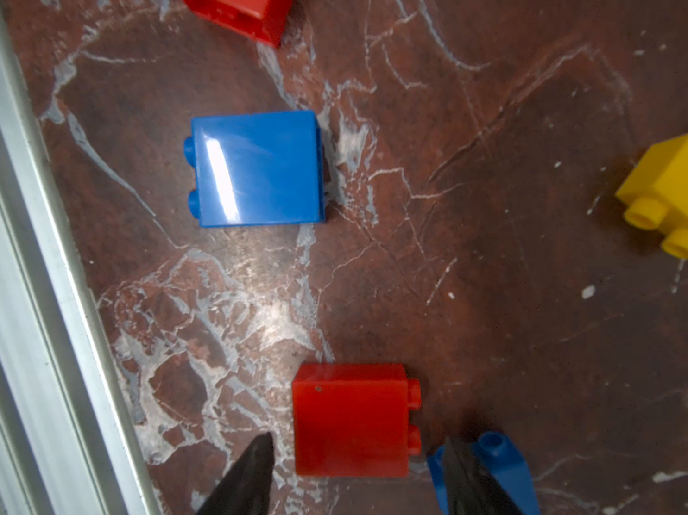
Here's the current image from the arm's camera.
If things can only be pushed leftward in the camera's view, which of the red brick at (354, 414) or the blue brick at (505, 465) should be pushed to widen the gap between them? the red brick
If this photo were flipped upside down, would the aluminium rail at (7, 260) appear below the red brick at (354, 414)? yes
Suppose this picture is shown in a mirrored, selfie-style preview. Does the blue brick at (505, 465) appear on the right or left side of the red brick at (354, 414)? left
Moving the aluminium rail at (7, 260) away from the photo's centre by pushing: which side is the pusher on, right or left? right
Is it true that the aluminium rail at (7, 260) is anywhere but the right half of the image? yes
